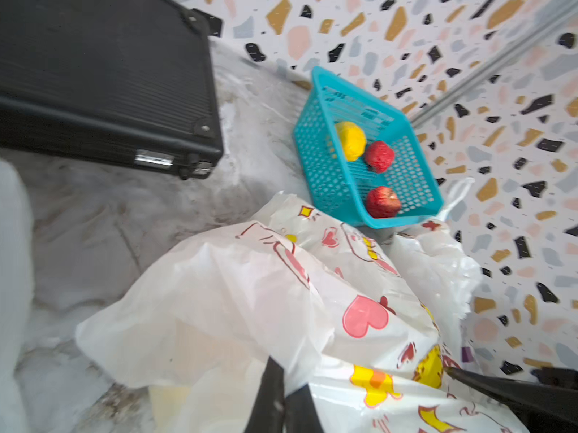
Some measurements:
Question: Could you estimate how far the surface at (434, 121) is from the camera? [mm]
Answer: 763

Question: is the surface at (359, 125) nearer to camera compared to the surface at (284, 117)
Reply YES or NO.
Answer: NO

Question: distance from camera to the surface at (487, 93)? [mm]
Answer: 669

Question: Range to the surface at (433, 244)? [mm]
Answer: 380

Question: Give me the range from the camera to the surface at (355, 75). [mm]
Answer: 588

